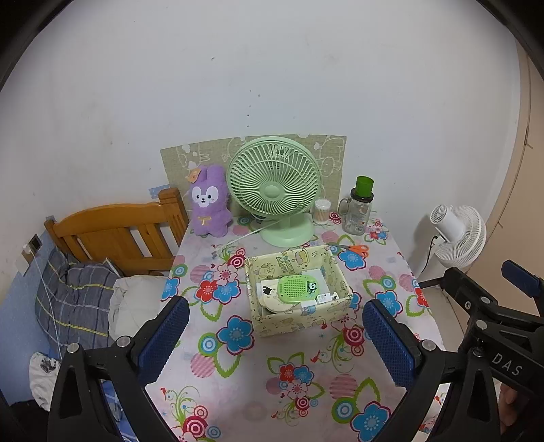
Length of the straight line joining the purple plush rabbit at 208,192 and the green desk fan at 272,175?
0.266 m

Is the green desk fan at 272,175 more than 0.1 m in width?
yep

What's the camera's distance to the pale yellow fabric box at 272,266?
0.480 m

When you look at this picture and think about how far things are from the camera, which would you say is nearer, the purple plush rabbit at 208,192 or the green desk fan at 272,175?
the green desk fan

